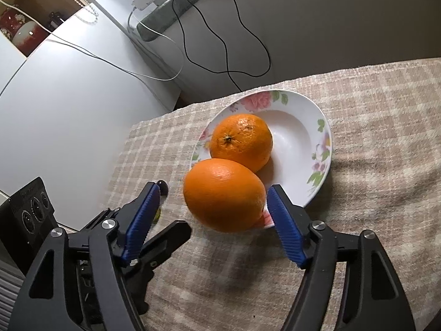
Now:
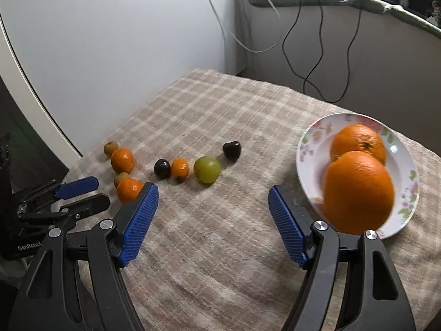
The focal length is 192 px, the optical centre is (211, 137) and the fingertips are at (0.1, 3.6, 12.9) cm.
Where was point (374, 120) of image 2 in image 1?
[261, 91]
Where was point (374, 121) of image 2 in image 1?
[261, 93]
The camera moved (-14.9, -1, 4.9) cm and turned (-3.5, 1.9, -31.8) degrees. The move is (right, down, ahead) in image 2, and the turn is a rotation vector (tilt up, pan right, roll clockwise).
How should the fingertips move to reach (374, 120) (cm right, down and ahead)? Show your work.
Match in image 1: (261, 91)
Lens distortion: too large to triangulate
Depth ≈ 20.1 cm
Right of the camera ≈ 23.4 cm
Down from the camera ≈ -2.5 cm
From the fingertips = (right, down, depth) − fingertips = (23.4, -2.5, 20.1) − (0.1, 3.6, 12.9) = (23.3, -6.1, 7.2) cm
Would the fingertips close on that exact spot? no
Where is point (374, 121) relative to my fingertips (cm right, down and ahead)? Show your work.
Match in image 1: (261, 93)
Lens distortion: too large to triangulate
Depth ≈ 20.0 cm
Right of the camera ≈ 23.3 cm
Down from the camera ≈ -2.3 cm
From the fingertips = (right, down, depth) − fingertips = (23.3, -2.3, 20.0) − (0.1, 3.6, 12.9) = (23.2, -5.9, 7.1) cm
Would the fingertips close on that exact spot? no
